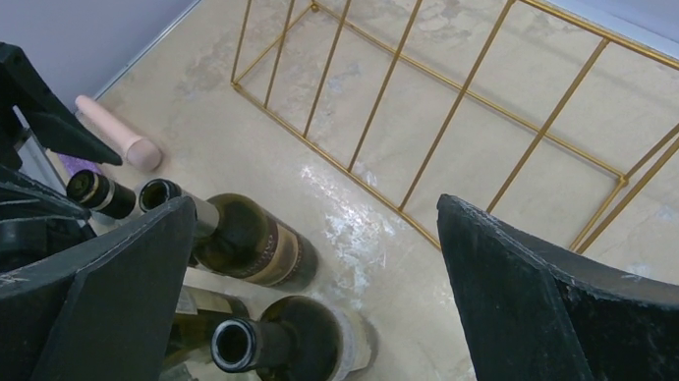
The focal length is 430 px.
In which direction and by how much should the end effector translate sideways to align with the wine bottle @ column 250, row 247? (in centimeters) left 5.8 cm
